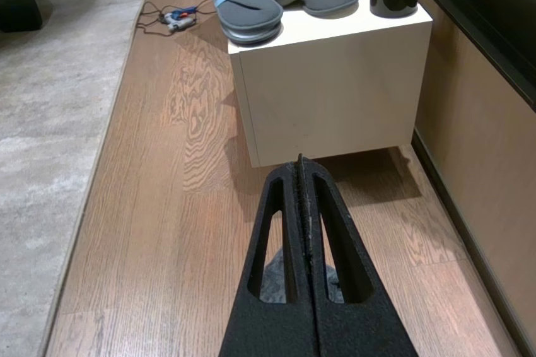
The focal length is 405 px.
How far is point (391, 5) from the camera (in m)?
0.74
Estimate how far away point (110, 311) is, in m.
0.86
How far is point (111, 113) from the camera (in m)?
1.35
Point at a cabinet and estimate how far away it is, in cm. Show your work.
Location: (333, 88)
Edges: (233, 75), (427, 46)
Span in the image = √((427 − 233)² + (75 − 46)²) = 196 px
True span ≈ 38.0 cm
Distance = focal length × true span ÷ span in the image = 405 × 38.0 ÷ 196 = 78.5 cm
